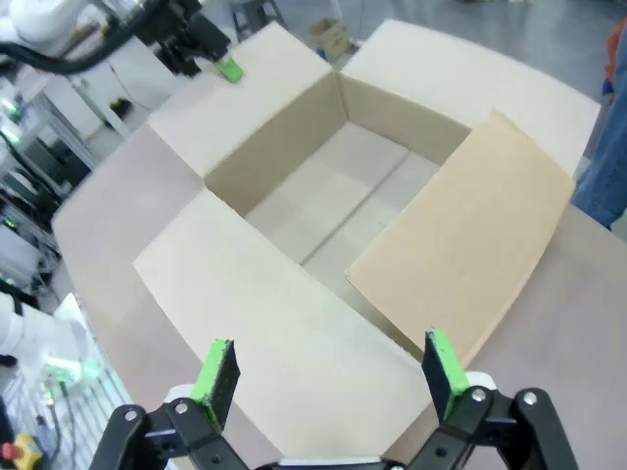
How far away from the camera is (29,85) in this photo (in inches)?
52.47

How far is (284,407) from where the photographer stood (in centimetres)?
27.3

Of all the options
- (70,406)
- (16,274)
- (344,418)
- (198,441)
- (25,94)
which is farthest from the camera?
(16,274)

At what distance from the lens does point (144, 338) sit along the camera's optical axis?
1.457 ft

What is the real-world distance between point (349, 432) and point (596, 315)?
0.318 m

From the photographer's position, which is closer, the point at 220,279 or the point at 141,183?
the point at 220,279

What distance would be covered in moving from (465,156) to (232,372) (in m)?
0.272

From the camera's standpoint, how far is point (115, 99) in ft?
7.727

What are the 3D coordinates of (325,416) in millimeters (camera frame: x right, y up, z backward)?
(9, -139, -263)

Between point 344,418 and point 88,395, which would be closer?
point 344,418

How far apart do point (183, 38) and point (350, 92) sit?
0.797 feet

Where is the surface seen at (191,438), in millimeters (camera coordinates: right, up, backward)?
(-32, -51, -79)

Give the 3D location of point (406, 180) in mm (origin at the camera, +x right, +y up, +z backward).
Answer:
(124, 85, -460)

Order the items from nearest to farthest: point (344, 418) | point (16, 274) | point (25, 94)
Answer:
point (344, 418) < point (25, 94) < point (16, 274)

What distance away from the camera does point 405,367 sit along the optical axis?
0.871ft

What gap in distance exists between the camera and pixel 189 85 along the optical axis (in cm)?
43.1

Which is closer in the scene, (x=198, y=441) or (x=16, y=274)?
(x=198, y=441)

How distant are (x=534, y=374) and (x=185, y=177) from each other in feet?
1.915

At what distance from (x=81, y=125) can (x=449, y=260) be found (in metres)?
3.049

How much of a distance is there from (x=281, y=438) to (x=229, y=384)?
0.577ft

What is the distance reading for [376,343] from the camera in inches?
11.03

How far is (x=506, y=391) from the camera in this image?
313 mm

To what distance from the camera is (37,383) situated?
0.519 m
